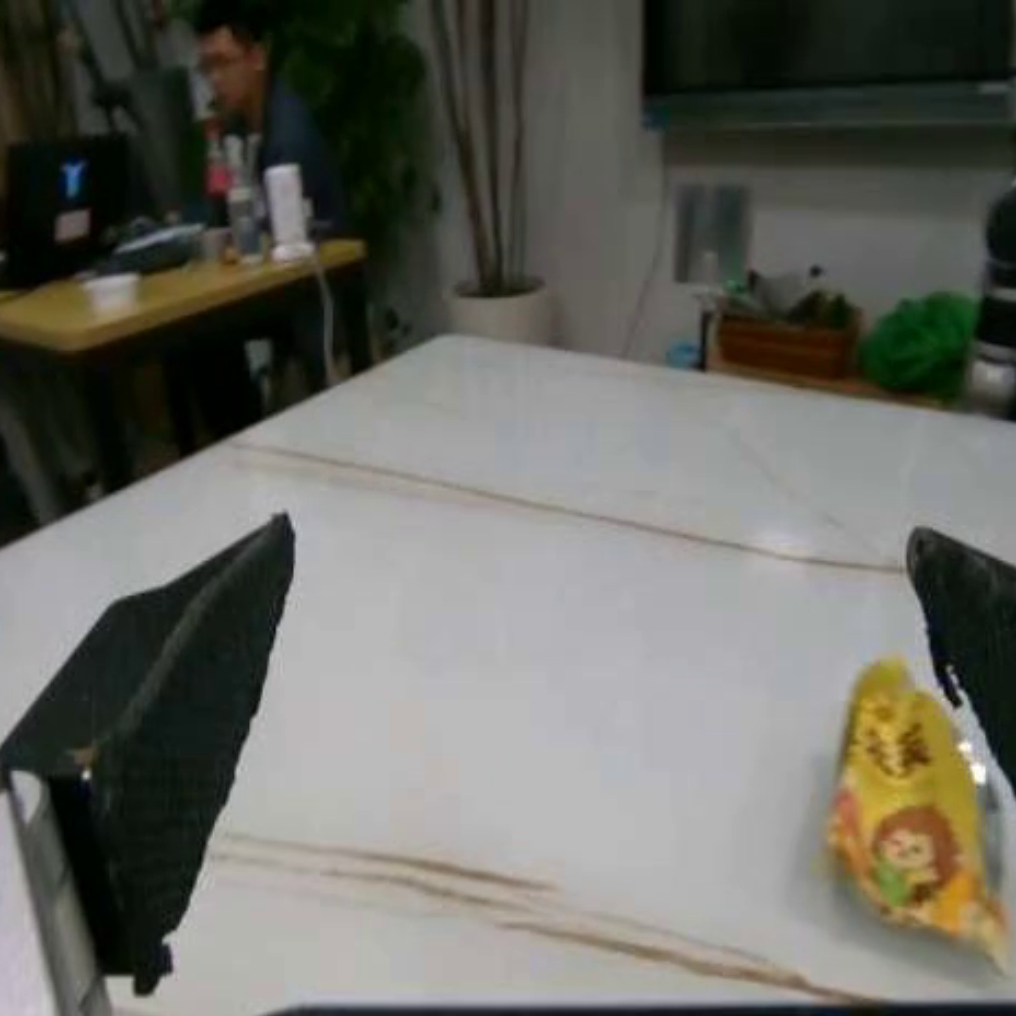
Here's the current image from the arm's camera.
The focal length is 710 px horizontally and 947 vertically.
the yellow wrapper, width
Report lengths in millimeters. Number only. 63
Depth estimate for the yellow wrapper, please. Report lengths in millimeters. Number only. 297
